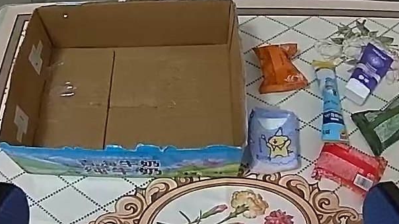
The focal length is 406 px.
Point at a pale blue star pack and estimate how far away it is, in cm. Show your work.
Position in the image: (274, 140)
Edges: (248, 139), (298, 139)
Apparent span = 298 - 248 = 50 px
True span ≈ 7.6 cm
Depth = focal length * true span / apparent span = 406 * 7.6 / 50 = 61.7 cm
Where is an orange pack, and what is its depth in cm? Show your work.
Position in the image: (278, 67)
Edges: (277, 44), (284, 92)
Apparent span = sqrt((284 - 277)^2 + (92 - 44)^2) = 49 px
True span ≈ 8.1 cm
Depth = focal length * true span / apparent span = 406 * 8.1 / 49 = 67.1 cm
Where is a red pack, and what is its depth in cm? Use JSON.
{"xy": [349, 166], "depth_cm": 56.1}
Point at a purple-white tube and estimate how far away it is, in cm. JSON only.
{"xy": [368, 71], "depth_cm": 66.7}
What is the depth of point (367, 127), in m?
0.611
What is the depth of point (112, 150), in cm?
49.0
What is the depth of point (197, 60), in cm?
69.8
